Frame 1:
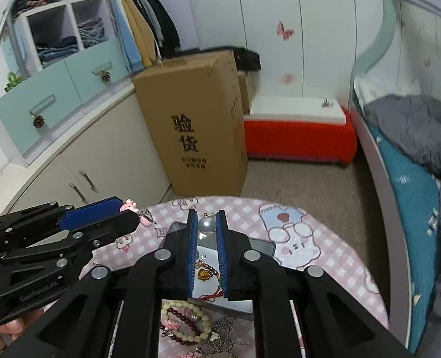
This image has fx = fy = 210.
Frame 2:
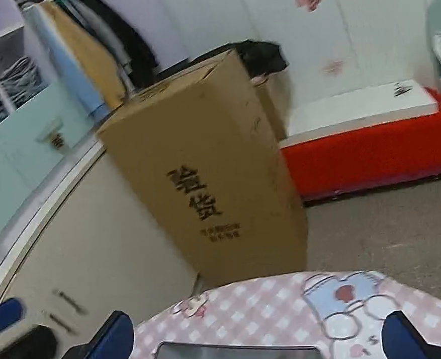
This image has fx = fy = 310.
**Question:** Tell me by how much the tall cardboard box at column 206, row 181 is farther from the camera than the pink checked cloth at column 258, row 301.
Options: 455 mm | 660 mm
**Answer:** 660 mm

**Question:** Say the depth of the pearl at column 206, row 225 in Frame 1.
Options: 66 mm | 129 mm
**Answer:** 129 mm

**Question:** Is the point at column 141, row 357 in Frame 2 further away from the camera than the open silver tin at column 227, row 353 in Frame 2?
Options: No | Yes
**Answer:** Yes

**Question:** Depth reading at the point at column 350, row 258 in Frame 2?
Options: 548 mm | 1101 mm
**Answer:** 1101 mm

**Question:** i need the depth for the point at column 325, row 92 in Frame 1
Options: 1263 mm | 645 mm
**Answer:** 1263 mm

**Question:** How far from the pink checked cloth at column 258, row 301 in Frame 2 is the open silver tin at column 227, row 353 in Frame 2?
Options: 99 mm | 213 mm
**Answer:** 99 mm

